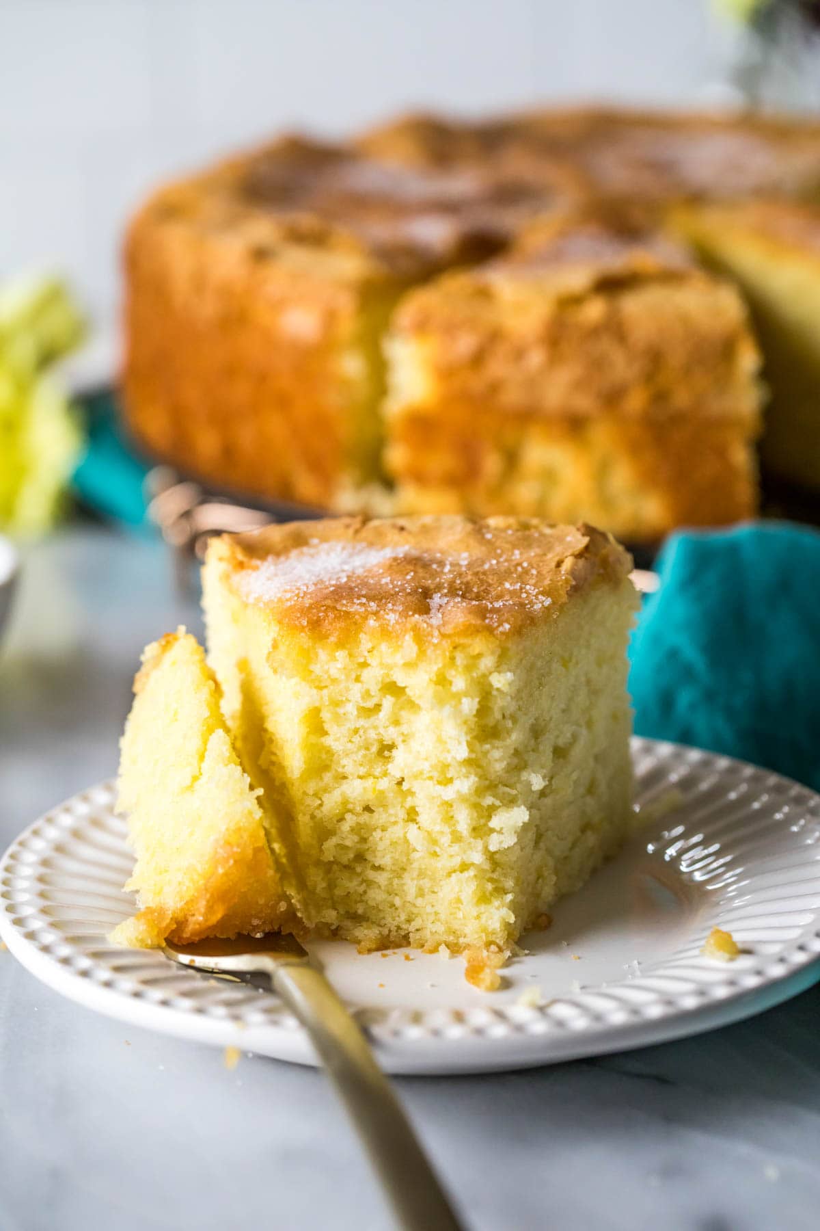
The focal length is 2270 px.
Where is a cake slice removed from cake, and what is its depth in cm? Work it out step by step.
Location: (427, 717)
Edges: (335, 521), (526, 927)
Size in pixels = sqrt((526 - 335)**2 + (927 - 521)**2) = 449 px
True size ~ 8.3 cm
Depth = focal length * true size / size in pixels = 2270 * 8.3 / 449 = 42.0 cm
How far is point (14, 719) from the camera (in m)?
0.580
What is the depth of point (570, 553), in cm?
43.5
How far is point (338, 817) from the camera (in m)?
0.421
